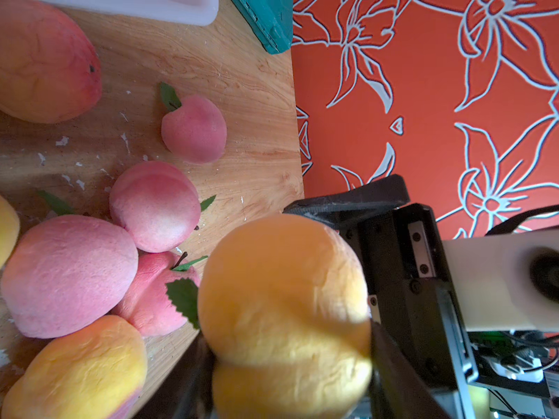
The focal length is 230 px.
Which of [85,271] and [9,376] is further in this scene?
[9,376]

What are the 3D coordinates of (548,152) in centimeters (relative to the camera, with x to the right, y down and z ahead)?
(56.6, -11.2, 48.2)

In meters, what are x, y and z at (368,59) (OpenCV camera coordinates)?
(0.237, -0.375, 0.612)

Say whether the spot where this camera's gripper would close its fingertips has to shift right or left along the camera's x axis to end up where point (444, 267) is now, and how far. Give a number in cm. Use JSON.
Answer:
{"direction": "right", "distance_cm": 9.5}

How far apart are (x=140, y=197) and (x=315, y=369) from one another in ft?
0.606

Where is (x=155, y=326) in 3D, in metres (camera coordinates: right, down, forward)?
(-0.108, 0.096, 0.210)

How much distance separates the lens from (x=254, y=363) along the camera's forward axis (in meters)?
0.071

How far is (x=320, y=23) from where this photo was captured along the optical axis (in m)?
0.651

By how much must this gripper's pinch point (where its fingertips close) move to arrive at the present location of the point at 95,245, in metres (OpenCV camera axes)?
(-0.125, -0.025, 0.063)

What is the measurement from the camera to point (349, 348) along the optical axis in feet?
0.247

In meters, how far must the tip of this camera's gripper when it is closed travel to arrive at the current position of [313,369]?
0.027

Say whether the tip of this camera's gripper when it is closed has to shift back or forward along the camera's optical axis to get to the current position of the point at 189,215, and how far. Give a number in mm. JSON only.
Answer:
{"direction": "forward", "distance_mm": 126}

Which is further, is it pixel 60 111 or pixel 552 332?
pixel 60 111

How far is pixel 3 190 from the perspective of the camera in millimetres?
171

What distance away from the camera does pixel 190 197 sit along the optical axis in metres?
0.227

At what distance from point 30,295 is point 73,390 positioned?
2.43 inches

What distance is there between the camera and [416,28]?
0.548 metres

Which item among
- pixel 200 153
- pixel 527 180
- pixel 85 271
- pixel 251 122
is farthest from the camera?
pixel 527 180

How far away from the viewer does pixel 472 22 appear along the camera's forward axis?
1.633 feet

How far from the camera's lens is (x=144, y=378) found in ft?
0.618

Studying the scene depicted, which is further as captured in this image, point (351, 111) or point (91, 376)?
point (351, 111)

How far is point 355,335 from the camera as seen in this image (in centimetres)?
7.8

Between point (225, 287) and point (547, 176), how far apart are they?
2.383 ft

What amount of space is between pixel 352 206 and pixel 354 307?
62mm

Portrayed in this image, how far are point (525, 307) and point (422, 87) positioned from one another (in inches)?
23.65

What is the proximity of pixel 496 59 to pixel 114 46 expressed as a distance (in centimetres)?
70.0

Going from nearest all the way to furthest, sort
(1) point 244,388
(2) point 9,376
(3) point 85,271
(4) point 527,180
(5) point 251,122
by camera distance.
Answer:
(1) point 244,388, (3) point 85,271, (2) point 9,376, (5) point 251,122, (4) point 527,180
